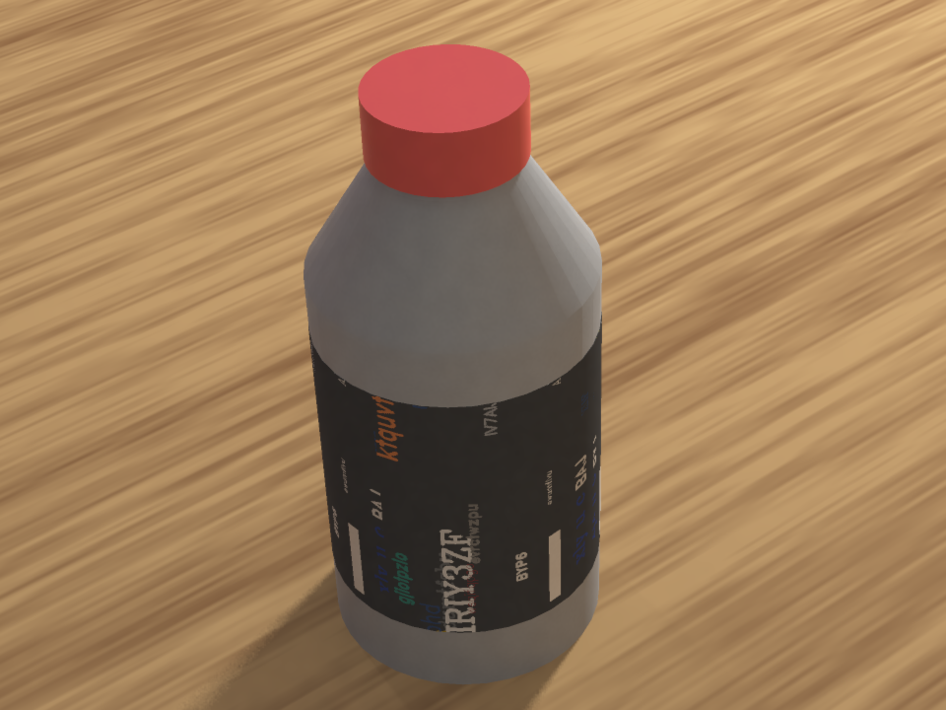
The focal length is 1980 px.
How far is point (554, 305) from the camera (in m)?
0.351
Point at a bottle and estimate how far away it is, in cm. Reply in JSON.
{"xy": [457, 378], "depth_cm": 34.9}
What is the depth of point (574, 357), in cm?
36.0
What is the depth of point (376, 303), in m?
0.348
